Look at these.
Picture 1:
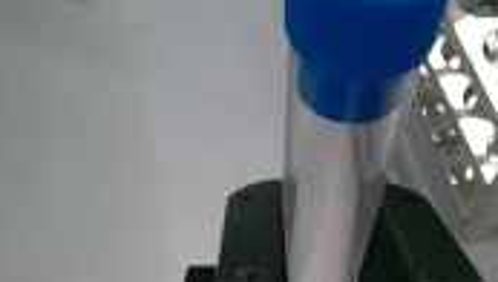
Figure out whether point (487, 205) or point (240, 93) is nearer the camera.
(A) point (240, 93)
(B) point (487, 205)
(B)
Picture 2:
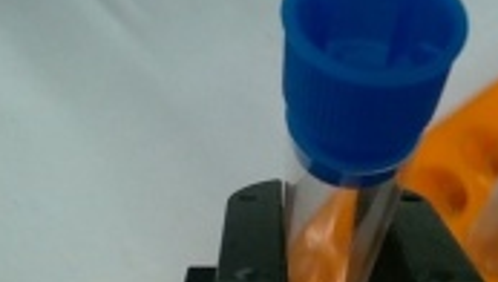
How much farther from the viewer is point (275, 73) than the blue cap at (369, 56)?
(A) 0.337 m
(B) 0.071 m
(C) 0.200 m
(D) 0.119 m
(C)
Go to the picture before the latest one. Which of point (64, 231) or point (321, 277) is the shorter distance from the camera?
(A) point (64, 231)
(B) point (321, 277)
(B)
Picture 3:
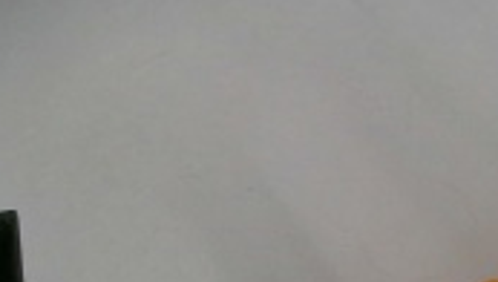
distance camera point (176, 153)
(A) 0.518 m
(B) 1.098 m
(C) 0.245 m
(C)
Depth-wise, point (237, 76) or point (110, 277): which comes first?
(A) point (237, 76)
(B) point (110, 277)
(B)
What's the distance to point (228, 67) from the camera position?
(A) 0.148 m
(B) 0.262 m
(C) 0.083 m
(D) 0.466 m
(B)
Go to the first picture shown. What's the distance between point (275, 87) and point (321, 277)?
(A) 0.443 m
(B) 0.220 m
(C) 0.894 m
(B)
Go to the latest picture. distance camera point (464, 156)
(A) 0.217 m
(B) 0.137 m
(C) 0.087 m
(A)
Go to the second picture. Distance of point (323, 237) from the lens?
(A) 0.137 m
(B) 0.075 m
(B)
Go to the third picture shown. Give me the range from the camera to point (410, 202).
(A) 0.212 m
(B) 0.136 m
(A)
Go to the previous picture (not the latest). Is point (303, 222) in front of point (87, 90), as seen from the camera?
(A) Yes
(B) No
(A)
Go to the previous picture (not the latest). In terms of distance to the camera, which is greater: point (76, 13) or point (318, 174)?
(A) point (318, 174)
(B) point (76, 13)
(B)
